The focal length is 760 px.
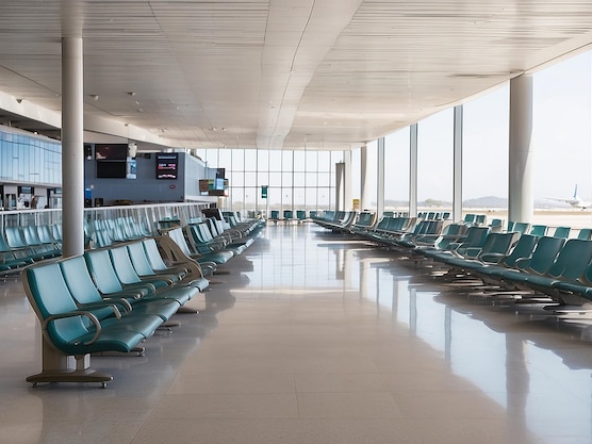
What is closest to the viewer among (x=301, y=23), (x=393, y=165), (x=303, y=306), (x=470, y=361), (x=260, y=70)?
(x=470, y=361)

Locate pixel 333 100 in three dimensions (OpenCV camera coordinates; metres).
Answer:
(0.98, -3.15, 19.61)

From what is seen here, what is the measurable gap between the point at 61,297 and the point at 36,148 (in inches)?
804

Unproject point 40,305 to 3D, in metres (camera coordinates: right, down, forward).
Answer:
(-1.50, 0.49, 4.47)

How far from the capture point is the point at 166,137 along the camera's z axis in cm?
3246

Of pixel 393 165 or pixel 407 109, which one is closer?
pixel 407 109

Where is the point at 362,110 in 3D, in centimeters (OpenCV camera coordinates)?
(193, -324, 2187)

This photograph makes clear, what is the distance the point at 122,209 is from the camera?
18.5 metres

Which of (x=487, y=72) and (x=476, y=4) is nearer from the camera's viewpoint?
(x=476, y=4)

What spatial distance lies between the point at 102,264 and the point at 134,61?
8257mm

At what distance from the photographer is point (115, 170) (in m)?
29.8

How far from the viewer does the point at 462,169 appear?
76.7ft

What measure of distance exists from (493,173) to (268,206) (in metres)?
23.1

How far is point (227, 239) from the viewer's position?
14.9m

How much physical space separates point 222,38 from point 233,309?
5.02 metres

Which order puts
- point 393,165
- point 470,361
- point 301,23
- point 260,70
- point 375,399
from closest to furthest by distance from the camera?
point 375,399 < point 470,361 < point 301,23 < point 260,70 < point 393,165

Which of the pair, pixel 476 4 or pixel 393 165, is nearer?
pixel 476 4

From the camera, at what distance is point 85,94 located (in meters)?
18.0

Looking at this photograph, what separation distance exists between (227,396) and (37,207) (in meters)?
20.9

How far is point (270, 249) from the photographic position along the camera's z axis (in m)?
18.8

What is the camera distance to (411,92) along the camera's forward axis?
59.5 feet

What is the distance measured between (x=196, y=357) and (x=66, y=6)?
5.82 metres

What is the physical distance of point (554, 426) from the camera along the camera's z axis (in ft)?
12.5
